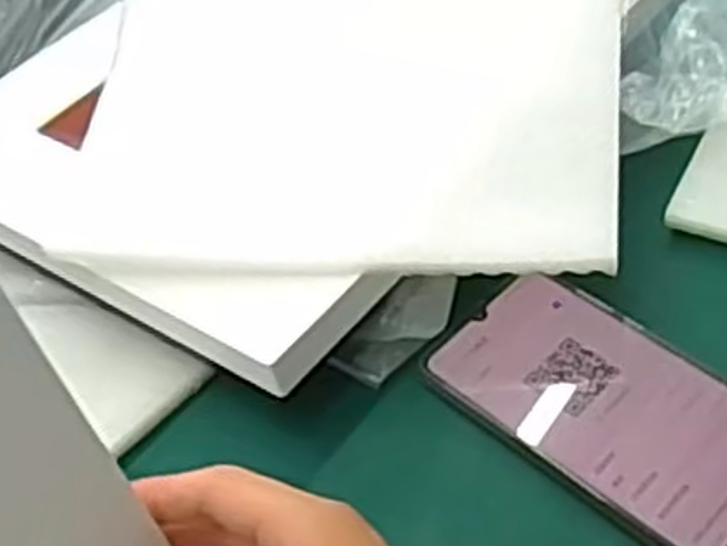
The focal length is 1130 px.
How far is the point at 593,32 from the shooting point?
50.7cm

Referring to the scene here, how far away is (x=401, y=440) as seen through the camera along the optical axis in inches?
17.62

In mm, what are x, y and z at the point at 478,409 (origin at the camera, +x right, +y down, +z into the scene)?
(46, 53, 442)

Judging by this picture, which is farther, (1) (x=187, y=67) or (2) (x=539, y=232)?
(1) (x=187, y=67)

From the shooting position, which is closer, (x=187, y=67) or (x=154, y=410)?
(x=154, y=410)

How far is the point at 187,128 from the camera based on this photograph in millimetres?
509

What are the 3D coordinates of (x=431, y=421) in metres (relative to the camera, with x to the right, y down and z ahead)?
(0.028, 0.058, 0.447)

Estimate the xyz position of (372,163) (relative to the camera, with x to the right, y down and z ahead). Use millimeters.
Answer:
(5, -47, 485)

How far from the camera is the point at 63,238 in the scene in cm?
48.2

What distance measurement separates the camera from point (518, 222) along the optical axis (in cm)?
44.7

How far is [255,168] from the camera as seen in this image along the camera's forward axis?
493 mm

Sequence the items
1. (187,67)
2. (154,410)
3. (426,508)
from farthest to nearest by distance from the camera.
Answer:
1. (187,67)
2. (154,410)
3. (426,508)

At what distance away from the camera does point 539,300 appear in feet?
1.53

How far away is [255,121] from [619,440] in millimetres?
213

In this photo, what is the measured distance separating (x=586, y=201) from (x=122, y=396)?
202 mm

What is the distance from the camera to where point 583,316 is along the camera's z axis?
0.46 meters

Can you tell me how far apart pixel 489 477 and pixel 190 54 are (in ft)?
0.80

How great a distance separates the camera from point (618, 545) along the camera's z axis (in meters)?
0.39

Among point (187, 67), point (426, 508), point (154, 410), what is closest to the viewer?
point (426, 508)

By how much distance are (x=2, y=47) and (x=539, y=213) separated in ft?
1.02

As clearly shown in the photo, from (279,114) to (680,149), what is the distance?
0.18m

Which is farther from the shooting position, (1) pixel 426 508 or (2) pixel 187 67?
(2) pixel 187 67

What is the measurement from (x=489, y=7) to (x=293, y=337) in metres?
0.20
